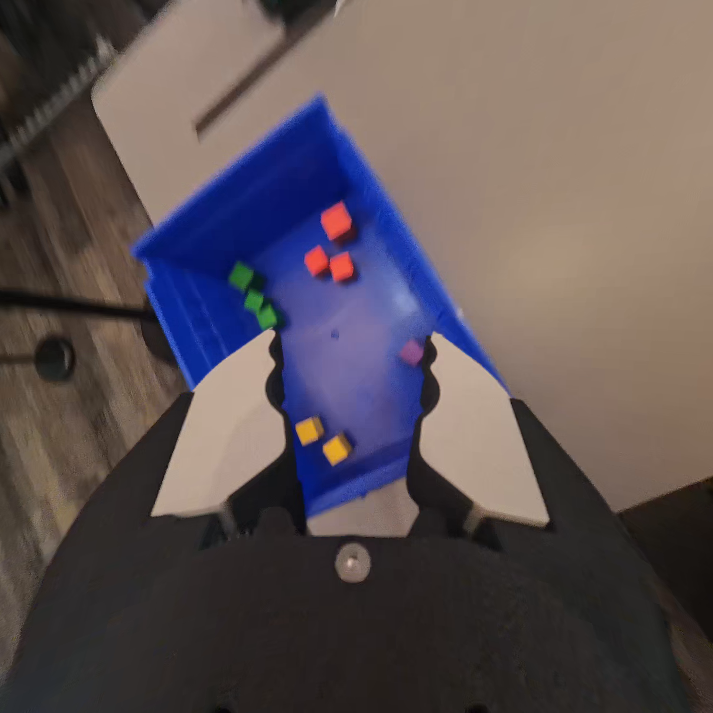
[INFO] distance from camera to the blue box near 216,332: 303 millimetres
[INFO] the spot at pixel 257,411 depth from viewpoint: 83 millimetres
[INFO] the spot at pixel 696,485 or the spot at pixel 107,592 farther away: the spot at pixel 696,485
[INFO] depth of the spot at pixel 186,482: 65 millimetres
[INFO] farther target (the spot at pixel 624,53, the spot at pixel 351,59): the spot at pixel 351,59
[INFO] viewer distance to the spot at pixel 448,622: 43 millimetres
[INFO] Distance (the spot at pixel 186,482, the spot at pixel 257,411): 24 millimetres
